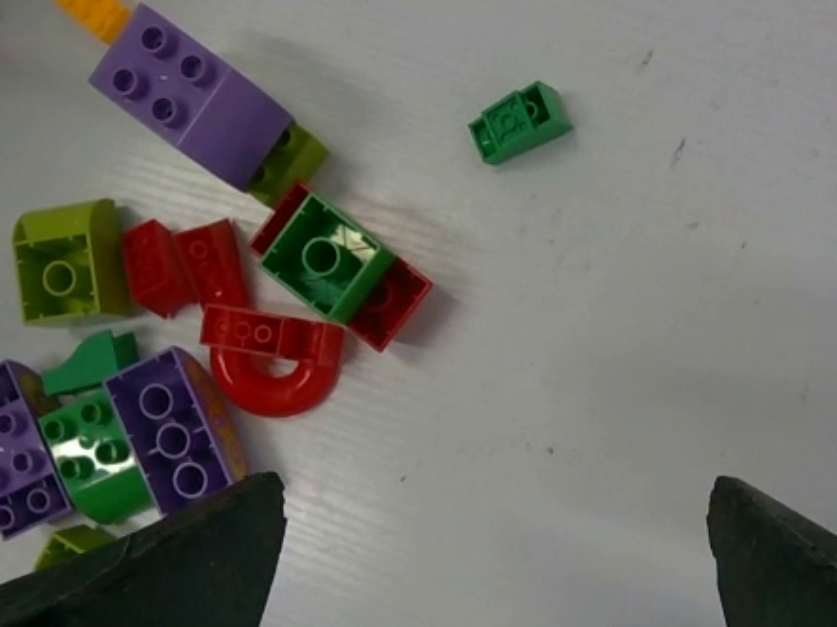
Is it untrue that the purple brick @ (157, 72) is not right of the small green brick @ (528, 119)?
no
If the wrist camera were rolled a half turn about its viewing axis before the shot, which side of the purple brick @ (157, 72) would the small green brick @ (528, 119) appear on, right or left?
left
